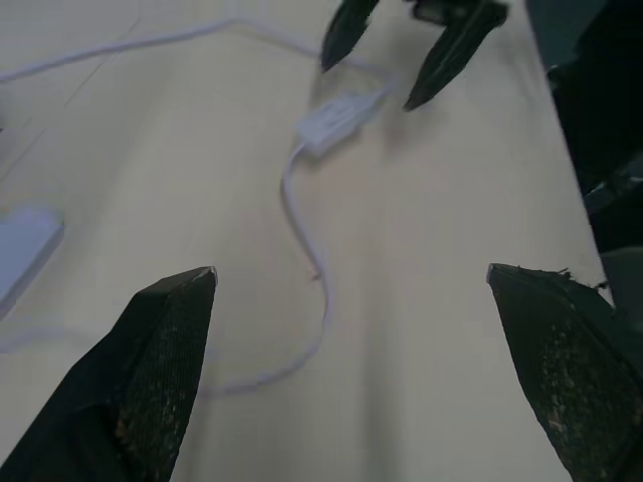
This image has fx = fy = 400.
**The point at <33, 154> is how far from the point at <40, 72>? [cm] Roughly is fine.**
Roughly 10cm in a straight line.

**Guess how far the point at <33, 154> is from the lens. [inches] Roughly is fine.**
That's 11in.

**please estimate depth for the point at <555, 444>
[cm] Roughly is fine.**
7cm from the camera.

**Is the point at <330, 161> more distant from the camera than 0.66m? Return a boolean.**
False

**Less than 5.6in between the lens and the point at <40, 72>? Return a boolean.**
False

